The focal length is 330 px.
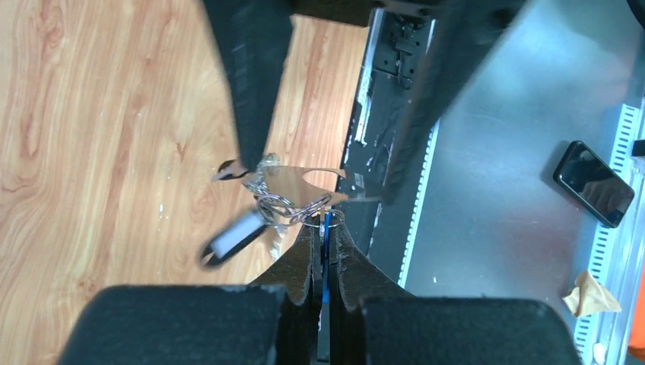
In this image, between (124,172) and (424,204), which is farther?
(424,204)

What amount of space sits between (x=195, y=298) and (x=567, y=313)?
0.700 m

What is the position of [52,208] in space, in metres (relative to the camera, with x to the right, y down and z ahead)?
(-0.319, 0.027, 0.375)

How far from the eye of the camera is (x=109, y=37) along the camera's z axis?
14.99 inches

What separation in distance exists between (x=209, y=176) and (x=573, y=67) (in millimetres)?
595

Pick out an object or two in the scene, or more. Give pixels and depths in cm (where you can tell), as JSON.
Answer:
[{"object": "blue key", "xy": [327, 245], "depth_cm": 11.0}, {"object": "keyring", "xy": [283, 210]}, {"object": "black-and-white fob", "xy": [232, 239]}, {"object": "phone", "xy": [593, 182], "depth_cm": 53.9}]

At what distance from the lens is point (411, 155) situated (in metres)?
0.125

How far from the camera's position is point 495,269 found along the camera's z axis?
1.688ft

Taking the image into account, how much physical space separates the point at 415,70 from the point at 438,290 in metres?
0.324

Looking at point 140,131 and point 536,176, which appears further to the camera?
point 536,176

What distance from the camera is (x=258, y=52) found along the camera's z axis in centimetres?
12.0

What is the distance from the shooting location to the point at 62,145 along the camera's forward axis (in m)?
0.375

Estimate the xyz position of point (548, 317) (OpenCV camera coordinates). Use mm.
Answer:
(22, 13, 32)

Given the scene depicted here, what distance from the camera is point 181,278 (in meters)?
0.411

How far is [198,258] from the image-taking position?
16.33 inches

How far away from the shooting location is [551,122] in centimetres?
52.8

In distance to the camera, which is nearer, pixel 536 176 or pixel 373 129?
pixel 373 129

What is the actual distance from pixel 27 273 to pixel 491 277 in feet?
2.029
